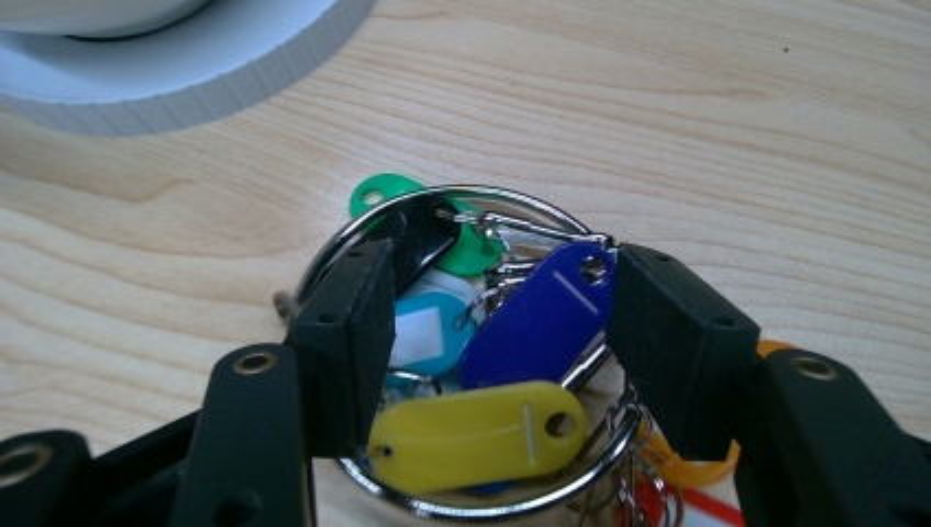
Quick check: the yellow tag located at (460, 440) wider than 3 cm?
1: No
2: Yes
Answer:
1
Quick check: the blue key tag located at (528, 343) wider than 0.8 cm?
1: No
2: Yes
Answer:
2
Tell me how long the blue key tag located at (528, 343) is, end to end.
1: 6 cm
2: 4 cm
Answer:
2
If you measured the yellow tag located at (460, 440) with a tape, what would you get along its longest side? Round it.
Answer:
5 cm
